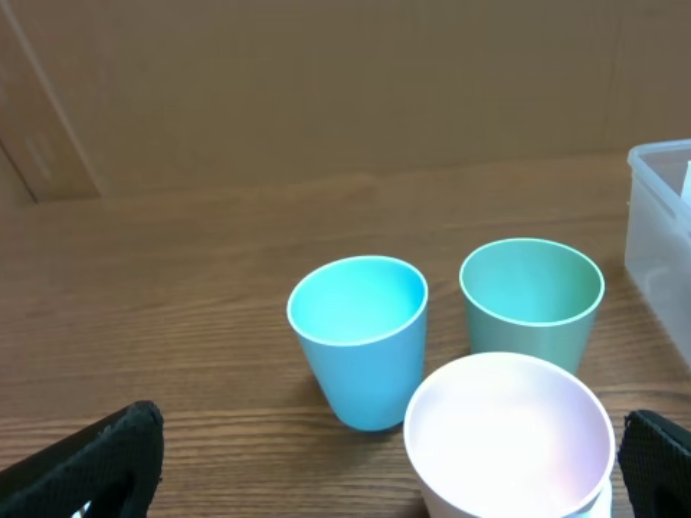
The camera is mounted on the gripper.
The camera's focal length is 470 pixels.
[request] Quick one, camera's view: which side of the green cup at 533,285 is farther from the gripper, left or right?
[reply] right
[request] Suppose the green cup at 533,285 gets bumped leftward in the photo. Does that move it toward the centre?
[reply] yes
